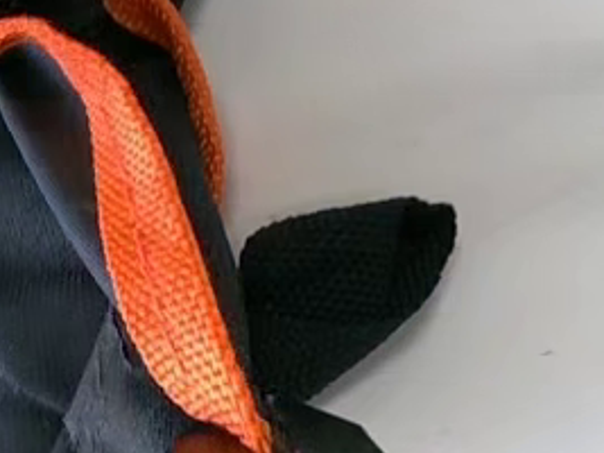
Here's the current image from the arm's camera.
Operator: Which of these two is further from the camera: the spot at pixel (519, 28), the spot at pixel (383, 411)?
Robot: spot at pixel (519, 28)
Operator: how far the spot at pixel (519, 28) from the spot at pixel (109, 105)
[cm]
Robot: 7.5
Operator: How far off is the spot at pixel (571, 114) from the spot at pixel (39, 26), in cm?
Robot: 8.2
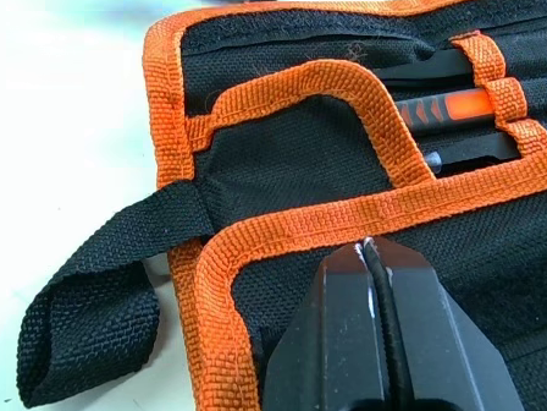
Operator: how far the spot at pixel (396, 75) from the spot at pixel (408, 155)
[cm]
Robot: 3.3
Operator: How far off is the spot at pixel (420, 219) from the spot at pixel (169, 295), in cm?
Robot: 6.2
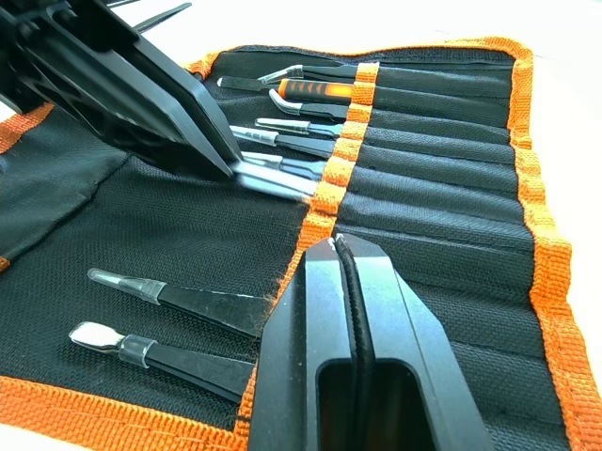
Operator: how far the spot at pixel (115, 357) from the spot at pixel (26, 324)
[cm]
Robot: 3.5
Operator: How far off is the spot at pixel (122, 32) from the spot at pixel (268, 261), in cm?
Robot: 9.9
